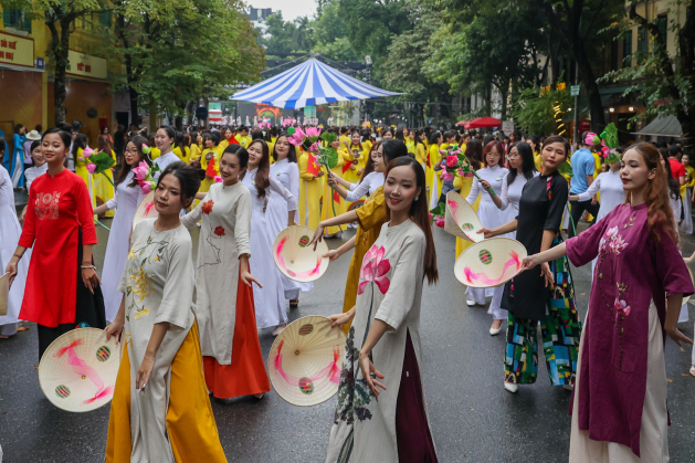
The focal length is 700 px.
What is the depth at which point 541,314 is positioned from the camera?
5.11m

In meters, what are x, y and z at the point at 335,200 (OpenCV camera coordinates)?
(-0.22, -0.59, 13.18)

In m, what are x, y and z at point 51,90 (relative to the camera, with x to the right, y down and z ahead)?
(-11.86, -5.71, 28.56)

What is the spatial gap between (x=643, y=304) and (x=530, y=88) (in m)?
26.9

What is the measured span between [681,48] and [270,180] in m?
13.4

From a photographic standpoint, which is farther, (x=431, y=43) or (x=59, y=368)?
(x=431, y=43)

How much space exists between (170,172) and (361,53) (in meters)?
59.5

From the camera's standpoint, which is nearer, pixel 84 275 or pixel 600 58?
pixel 84 275

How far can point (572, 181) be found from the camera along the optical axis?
352 inches

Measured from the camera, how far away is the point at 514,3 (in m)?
19.1

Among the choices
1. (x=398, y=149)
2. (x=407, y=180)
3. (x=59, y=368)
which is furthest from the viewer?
(x=398, y=149)

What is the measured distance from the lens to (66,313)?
5323 millimetres

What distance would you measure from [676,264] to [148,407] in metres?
2.65

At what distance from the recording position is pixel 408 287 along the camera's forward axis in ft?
9.97

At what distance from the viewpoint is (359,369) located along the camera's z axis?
3.21 metres

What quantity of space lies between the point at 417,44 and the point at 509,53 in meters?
18.2

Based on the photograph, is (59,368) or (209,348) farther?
(209,348)

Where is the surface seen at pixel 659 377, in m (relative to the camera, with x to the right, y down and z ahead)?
(1.57, 0.73, 3.53)

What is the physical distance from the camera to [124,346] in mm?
3547

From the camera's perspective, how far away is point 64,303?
5314mm

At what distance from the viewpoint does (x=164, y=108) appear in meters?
27.1

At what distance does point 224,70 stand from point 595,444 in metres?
28.0

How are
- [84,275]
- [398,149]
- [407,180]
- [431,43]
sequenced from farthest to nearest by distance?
[431,43], [398,149], [84,275], [407,180]
